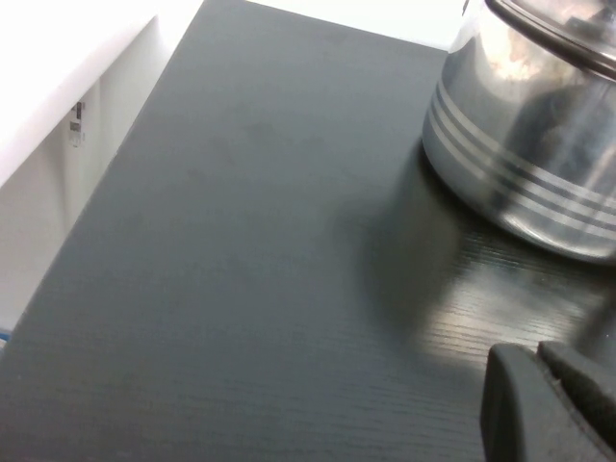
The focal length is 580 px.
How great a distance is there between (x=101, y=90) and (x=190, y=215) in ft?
1.52

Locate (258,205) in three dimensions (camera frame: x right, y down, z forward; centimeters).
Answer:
(-2.8, -2.0, 35.2)

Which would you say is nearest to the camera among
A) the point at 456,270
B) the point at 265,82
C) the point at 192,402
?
the point at 192,402

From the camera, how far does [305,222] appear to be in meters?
0.35

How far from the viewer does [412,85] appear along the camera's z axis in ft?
1.77

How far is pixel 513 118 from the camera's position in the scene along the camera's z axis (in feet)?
1.13

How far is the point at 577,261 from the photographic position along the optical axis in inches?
14.92

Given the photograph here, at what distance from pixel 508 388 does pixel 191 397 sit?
173 mm

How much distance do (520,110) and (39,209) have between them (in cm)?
72.7

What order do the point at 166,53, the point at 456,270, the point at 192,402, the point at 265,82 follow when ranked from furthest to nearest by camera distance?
the point at 166,53
the point at 265,82
the point at 456,270
the point at 192,402

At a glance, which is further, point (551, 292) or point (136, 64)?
point (136, 64)

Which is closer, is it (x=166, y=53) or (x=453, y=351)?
(x=453, y=351)

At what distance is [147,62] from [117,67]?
3.8 cm

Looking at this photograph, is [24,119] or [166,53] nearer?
[24,119]

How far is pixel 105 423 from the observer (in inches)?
8.92

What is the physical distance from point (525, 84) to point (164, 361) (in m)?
0.25

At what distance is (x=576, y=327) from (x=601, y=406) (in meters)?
0.27

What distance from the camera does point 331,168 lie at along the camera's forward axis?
1.305ft

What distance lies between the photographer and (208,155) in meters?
0.38

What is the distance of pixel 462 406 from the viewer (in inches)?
10.79

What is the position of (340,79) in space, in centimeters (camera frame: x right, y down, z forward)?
(3.2, -14.0, 51.3)

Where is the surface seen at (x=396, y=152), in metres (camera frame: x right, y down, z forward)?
(0.069, -0.065, 0.437)

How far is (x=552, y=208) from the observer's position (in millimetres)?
353
